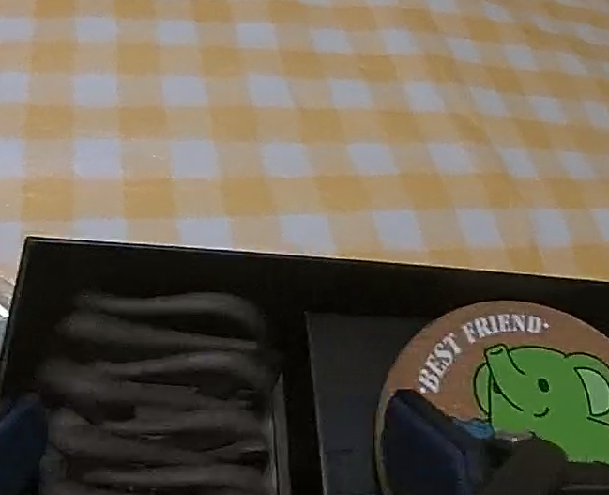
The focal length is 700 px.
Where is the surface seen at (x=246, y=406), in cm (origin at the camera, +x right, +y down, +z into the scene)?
(-1.5, 4.1, 17.8)

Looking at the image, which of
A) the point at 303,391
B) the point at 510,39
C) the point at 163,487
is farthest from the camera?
the point at 510,39

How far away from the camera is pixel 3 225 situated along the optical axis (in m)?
0.24

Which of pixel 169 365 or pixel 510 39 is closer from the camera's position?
pixel 169 365

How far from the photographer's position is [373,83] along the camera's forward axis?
33.8cm

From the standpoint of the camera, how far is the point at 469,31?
38.5 centimetres

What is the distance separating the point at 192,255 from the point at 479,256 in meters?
0.15

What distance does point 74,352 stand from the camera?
0.565 feet

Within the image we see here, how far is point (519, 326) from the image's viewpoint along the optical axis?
0.656 feet

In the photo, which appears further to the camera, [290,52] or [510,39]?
[510,39]

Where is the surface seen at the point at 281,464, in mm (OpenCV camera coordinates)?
(-5, 55, 173)

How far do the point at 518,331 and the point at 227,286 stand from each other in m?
0.09

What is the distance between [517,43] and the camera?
1.294 feet

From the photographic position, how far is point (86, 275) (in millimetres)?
177

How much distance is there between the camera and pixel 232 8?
1.132ft

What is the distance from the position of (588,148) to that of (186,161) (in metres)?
0.22

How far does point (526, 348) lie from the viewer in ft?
0.64

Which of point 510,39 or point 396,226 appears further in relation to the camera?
point 510,39

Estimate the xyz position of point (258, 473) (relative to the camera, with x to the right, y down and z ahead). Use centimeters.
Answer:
(-1.1, 5.7, 16.8)

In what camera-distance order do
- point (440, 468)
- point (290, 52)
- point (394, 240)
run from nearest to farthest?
point (440, 468), point (394, 240), point (290, 52)

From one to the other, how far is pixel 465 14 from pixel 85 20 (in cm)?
22.0

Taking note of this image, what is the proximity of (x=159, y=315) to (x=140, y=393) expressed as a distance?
0.072 ft

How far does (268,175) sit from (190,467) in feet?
0.49
